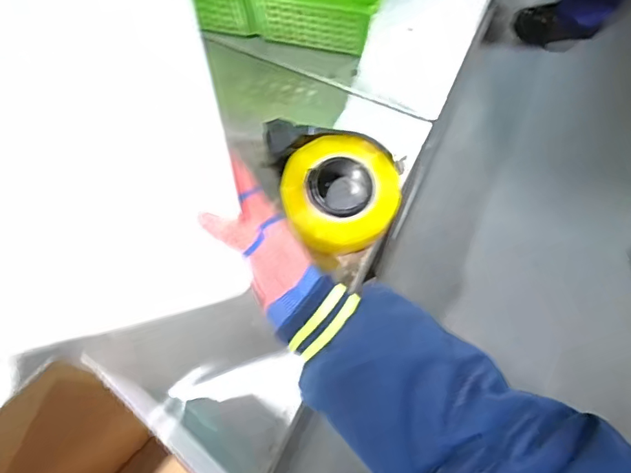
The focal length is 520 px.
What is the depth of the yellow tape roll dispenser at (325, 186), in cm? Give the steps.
Endpoints: (270, 164), (398, 164)
Actual size ≈ 15.3 cm
Size in the image = 398 − 270 = 128 px
Distance = focal length × actual size / size in the image = 520 × 15.3 / 128 = 62.2 cm
